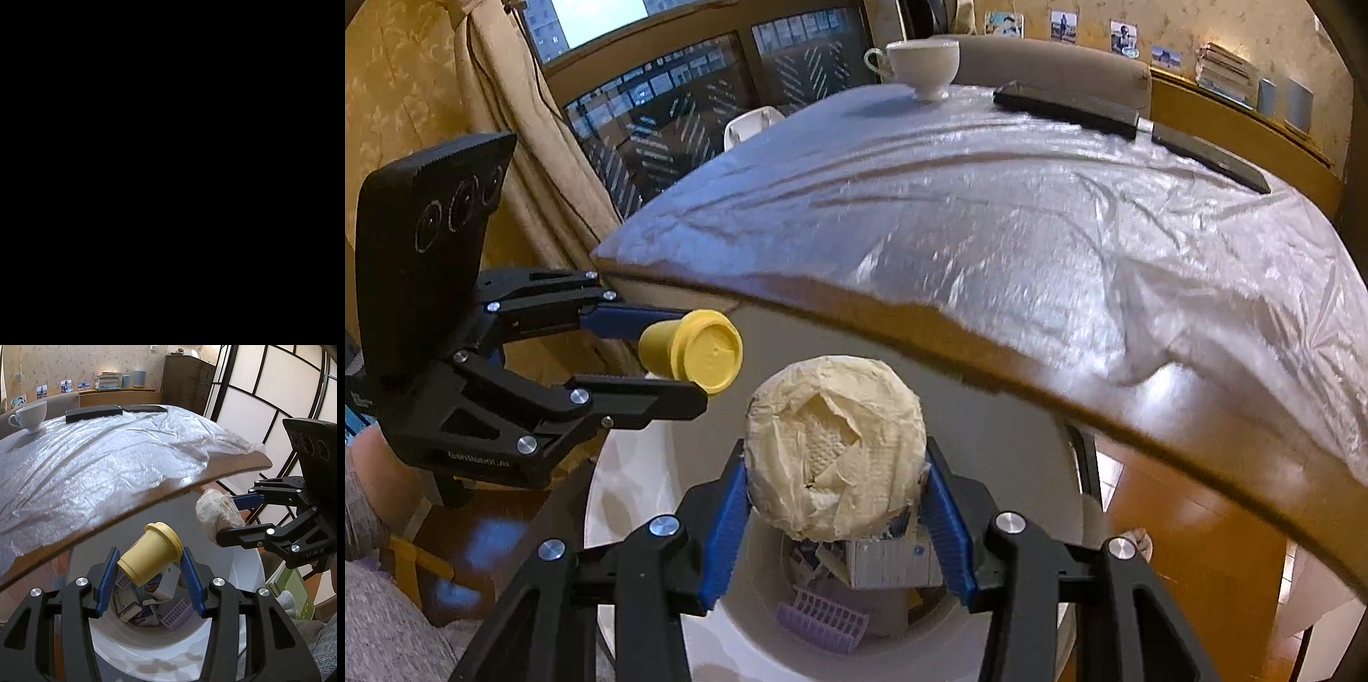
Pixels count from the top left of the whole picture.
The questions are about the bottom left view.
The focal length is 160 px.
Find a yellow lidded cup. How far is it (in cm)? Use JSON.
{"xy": [151, 553], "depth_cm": 10.2}
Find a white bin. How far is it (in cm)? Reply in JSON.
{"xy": [230, 568], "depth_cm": 26.3}
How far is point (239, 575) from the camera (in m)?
0.24
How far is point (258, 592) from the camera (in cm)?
6.3
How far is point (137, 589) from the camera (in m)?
0.33
